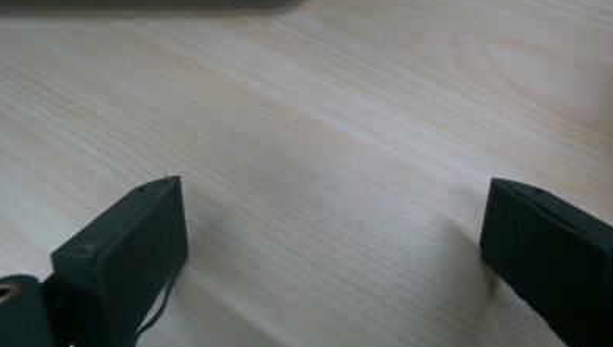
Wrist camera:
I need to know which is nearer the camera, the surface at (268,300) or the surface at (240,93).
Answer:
The surface at (268,300)
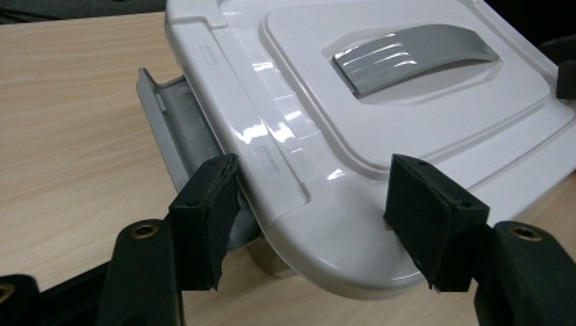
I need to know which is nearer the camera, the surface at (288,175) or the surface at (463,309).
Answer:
The surface at (288,175)
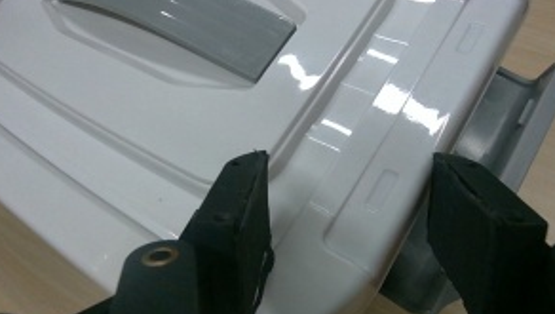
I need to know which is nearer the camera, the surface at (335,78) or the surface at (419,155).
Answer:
The surface at (419,155)
